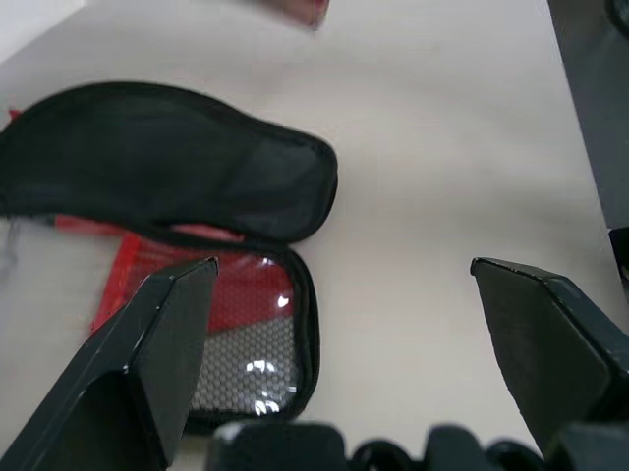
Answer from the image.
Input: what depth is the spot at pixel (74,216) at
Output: roughly 26.3 centimetres
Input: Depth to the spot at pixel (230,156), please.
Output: roughly 30.6 centimetres
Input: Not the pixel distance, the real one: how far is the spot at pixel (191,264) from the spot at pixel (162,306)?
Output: roughly 2.5 centimetres
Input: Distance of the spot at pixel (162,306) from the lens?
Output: roughly 6.9 centimetres
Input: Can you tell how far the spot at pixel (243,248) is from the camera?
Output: roughly 24.5 centimetres
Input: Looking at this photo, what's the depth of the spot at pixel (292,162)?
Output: roughly 30.0 centimetres
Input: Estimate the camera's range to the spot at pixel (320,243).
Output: roughly 26.9 centimetres
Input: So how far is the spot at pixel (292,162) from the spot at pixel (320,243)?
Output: roughly 7.3 centimetres
